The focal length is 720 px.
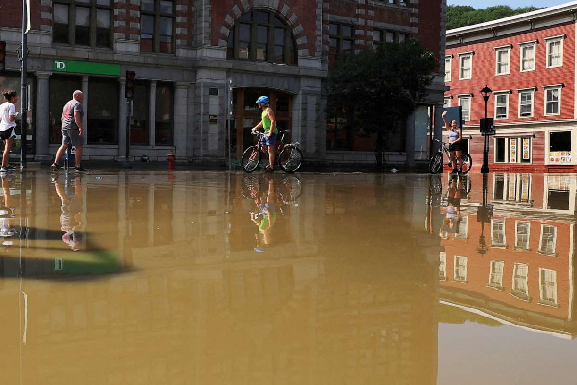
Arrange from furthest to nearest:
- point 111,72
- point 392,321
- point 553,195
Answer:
point 111,72
point 553,195
point 392,321

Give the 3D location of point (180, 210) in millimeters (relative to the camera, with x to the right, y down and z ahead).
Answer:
(-1237, 202, 8081)

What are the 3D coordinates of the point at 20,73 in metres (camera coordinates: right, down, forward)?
(-10.27, -4.57, 26.34)

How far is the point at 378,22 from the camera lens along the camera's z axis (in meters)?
36.4

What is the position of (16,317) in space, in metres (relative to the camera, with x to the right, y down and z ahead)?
(-1.13, 0.52, 2.86)

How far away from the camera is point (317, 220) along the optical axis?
291 inches

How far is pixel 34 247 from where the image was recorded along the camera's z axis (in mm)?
4784

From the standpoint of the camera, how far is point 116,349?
8.38ft

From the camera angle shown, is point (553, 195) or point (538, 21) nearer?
point (553, 195)

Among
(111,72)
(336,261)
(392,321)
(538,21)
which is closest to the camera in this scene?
(392,321)

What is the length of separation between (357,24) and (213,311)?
3365cm

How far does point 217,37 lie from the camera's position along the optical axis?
3050 centimetres

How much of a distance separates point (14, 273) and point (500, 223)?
5.33 m

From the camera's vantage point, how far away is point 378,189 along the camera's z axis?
14.4 metres

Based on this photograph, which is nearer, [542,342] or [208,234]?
[542,342]

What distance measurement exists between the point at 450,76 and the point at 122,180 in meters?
47.3

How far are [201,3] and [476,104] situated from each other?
32.2m

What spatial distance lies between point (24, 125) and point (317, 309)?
2077 cm

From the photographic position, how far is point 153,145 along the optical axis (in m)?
29.7

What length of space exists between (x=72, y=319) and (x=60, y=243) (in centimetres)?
227

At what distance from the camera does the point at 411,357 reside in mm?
2701

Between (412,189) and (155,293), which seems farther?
(412,189)

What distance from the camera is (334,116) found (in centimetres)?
3417
